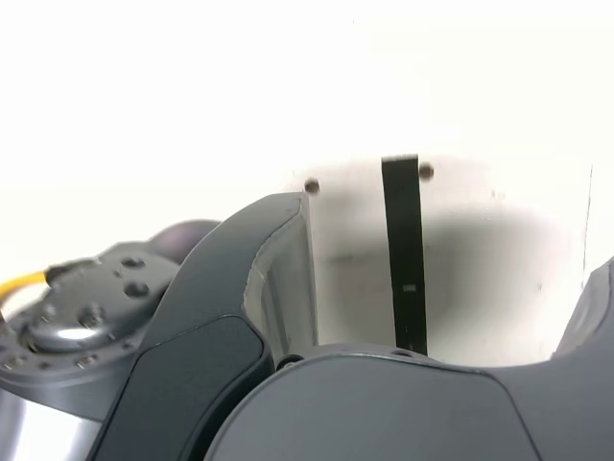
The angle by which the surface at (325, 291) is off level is 0°.
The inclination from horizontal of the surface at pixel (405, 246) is 0°.
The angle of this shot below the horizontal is 71°.
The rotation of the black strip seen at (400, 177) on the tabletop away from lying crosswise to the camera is 82°.
